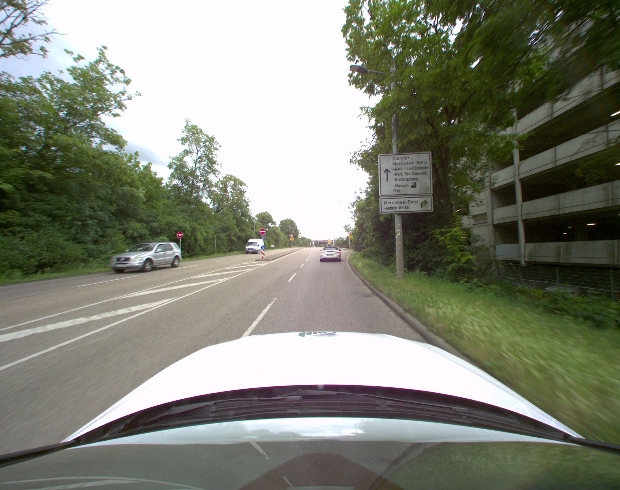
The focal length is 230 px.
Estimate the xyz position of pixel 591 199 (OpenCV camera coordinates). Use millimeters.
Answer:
(14605, -2300, 12230)

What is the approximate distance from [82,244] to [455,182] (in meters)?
22.2

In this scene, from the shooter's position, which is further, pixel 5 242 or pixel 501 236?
pixel 501 236

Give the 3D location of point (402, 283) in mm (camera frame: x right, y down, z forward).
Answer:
(2711, 1189, 7090)

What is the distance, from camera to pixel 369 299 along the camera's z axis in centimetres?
641

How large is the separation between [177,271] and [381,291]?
1104 centimetres

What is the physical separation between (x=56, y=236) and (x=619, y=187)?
93.6 ft

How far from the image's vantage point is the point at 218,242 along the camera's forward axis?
3331 centimetres

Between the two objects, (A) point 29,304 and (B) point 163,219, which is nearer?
(A) point 29,304

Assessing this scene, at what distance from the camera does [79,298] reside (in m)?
6.66

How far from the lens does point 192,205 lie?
30036mm

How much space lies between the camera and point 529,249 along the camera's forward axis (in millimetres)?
15848

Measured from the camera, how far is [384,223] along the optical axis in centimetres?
1342

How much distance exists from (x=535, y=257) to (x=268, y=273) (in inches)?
685

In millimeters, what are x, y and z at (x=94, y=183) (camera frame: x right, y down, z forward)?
(-14203, -3812, 14954)

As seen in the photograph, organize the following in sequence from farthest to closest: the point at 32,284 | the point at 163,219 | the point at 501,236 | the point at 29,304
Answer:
the point at 163,219 > the point at 501,236 > the point at 32,284 > the point at 29,304

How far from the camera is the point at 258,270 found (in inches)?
508

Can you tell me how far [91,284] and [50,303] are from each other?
316cm

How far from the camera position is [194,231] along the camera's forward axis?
24841 mm

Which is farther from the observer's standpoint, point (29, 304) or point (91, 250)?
point (91, 250)

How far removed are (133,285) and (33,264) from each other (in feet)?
24.4

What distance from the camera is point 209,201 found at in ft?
135

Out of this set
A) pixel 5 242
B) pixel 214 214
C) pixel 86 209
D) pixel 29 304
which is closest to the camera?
pixel 29 304
